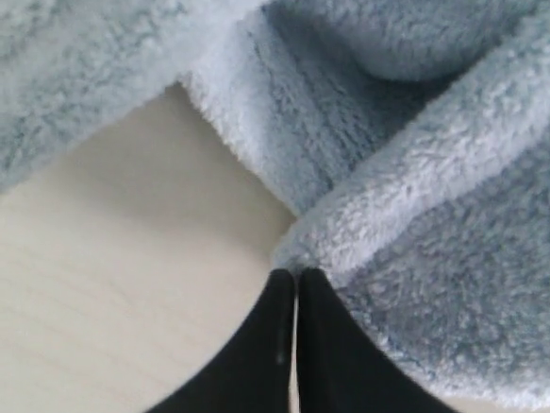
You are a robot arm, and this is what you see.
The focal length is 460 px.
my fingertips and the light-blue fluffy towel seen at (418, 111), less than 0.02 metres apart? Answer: no
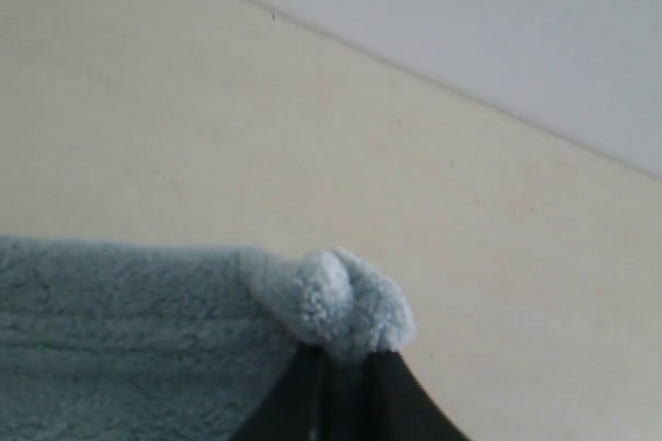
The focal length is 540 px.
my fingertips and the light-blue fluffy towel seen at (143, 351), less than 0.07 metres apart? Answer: yes
